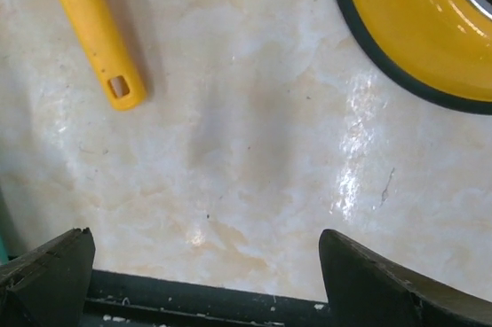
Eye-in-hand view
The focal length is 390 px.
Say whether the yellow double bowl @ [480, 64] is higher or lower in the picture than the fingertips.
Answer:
Higher
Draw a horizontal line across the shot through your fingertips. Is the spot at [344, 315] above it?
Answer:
No
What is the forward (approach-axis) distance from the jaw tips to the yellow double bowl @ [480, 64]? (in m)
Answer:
Approx. 0.090 m
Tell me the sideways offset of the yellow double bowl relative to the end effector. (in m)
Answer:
Right by 0.141 m
